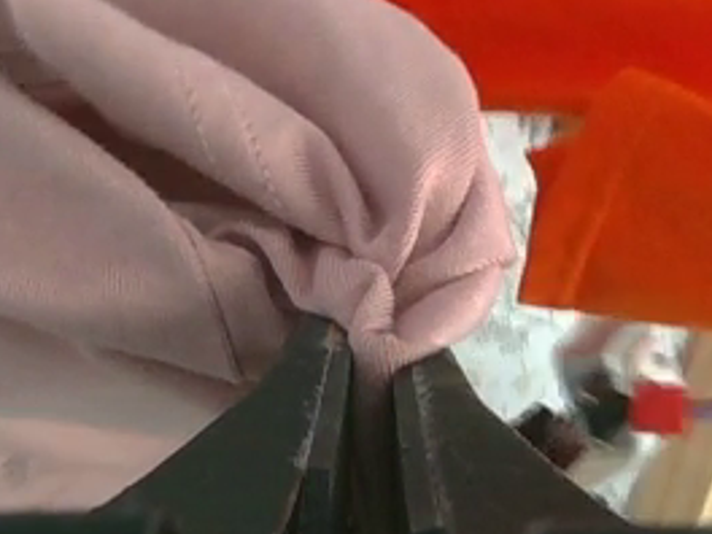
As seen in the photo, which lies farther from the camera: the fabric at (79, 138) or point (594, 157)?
point (594, 157)

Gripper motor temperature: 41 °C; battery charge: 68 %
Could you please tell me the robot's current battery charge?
68 %

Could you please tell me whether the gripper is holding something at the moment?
Yes, it is.

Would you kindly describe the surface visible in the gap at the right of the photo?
A whitish, mottled surface

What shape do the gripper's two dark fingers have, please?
Tapered, narrowing towards the tips

